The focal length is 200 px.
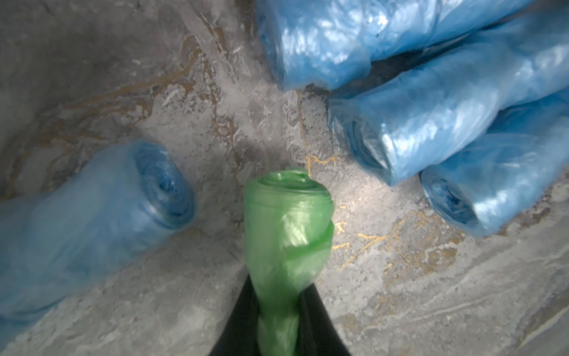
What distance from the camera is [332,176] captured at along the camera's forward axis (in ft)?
0.360

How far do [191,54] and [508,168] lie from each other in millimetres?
143

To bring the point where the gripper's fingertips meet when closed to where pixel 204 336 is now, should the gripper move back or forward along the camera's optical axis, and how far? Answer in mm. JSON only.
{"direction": "forward", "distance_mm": 21}

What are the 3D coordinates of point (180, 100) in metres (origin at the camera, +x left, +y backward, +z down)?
(0.048, -0.096, -0.031)

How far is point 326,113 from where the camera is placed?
0.104 meters

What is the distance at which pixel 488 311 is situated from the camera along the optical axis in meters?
0.137

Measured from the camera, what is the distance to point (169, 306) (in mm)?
111

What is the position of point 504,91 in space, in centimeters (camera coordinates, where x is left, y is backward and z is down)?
(-8.1, -7.2, -2.6)

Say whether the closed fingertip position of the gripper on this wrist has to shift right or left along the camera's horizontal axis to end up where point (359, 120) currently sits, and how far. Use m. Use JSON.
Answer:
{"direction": "right", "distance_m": 0.031}

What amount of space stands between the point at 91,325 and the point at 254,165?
0.120m

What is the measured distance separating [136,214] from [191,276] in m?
0.057

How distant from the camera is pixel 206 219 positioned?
10.6 centimetres

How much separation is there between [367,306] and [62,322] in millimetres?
172

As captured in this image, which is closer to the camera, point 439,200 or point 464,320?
point 439,200

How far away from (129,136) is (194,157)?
0.031m

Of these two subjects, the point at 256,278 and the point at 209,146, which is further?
the point at 209,146

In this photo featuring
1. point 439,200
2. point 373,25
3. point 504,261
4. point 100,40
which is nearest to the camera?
point 373,25

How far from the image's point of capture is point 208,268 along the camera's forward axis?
110 mm

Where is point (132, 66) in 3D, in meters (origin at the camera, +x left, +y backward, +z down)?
(0.068, -0.091, -0.044)

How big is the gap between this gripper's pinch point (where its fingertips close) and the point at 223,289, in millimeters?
40

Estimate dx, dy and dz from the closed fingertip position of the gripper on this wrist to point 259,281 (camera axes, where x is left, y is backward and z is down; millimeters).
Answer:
(8, 20, -11)

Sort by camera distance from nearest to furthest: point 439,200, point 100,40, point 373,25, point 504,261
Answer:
point 373,25
point 100,40
point 439,200
point 504,261

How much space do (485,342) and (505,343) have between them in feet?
0.054

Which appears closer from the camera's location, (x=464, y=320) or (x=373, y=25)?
(x=373, y=25)

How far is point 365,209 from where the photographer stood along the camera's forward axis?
4.53 inches

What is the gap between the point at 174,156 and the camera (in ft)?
0.326

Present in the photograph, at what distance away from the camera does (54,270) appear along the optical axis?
2.73 inches
